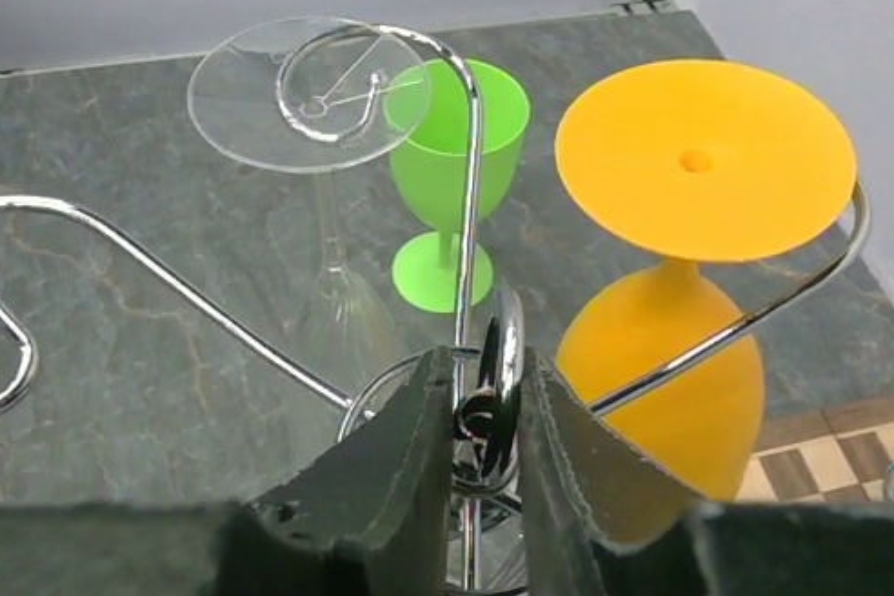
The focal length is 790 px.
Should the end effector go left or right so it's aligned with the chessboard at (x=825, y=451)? Right.
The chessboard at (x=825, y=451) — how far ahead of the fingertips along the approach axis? Estimated 15.0 cm.
